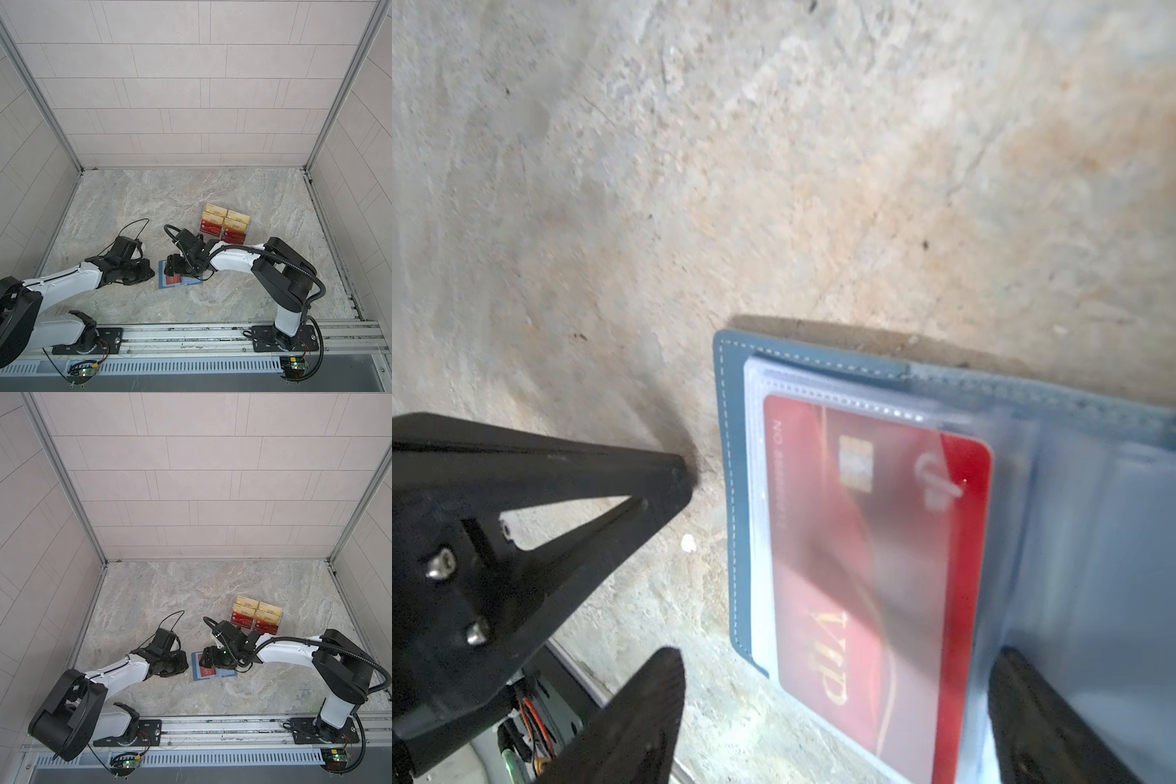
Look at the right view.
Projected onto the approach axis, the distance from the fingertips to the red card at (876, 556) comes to 1.3 cm.
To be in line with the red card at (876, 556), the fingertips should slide 1.2 cm right.
